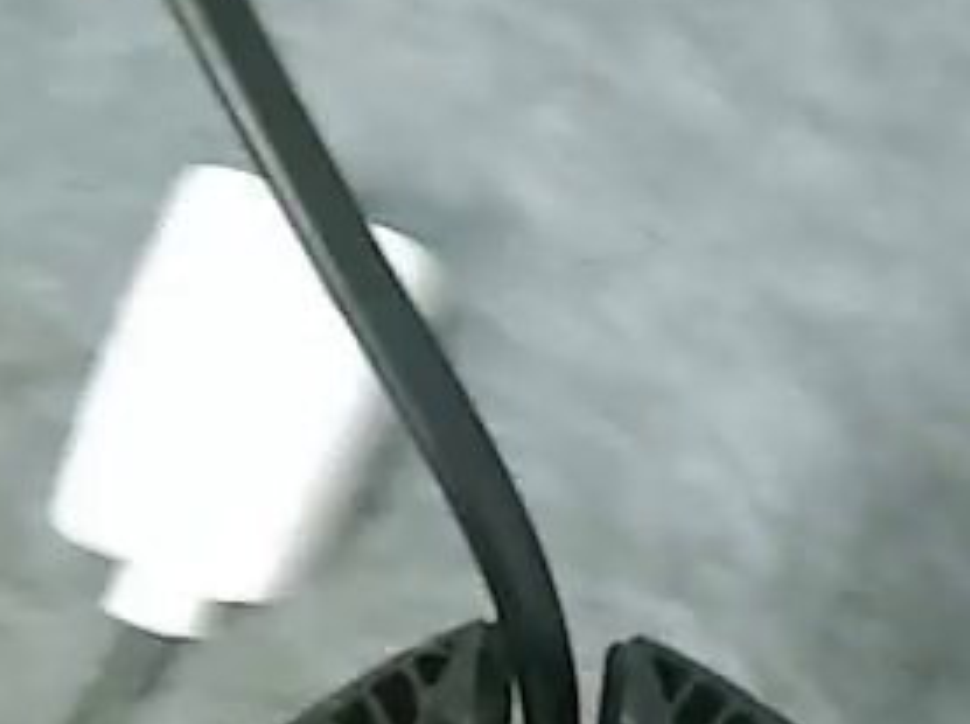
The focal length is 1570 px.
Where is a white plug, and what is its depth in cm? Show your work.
Pixel: (236, 414)
Endpoints: (100, 359), (359, 474)
Size in the image = √((359 − 100)² + (474 − 359)²) = 283 px
Real size ≈ 3.4 cm
Depth = focal length × real size / size in the image = 1570 × 3.4 / 283 = 18.9 cm
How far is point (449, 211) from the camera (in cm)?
21.6
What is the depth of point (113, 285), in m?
0.214
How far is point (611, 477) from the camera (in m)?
0.209
